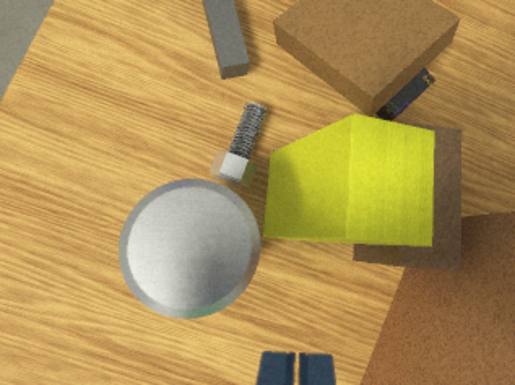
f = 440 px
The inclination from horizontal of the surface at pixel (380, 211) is 13 deg.
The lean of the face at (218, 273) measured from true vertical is 90 deg.
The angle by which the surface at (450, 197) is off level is 0 deg.
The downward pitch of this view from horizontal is 82 deg.
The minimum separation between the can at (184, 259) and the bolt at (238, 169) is 0.018 metres.
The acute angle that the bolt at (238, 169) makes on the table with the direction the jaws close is 74 deg.
